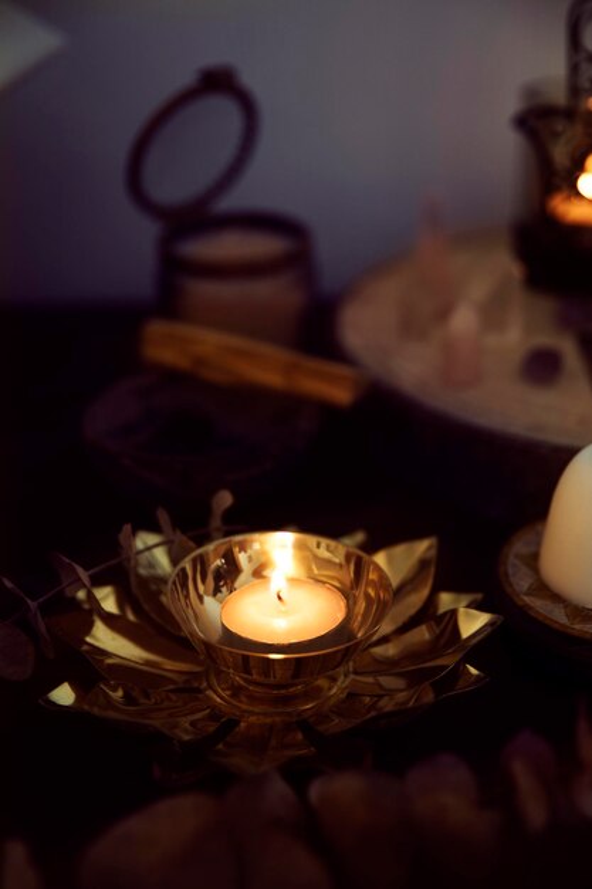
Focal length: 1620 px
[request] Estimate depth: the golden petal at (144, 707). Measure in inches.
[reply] 19 in.
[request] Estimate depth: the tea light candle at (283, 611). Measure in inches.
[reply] 19 in.
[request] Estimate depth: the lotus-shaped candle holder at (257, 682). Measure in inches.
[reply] 18 in.
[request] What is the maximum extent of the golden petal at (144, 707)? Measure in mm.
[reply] 51 mm.
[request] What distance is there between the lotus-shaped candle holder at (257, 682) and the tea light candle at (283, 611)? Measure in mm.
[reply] 29 mm.
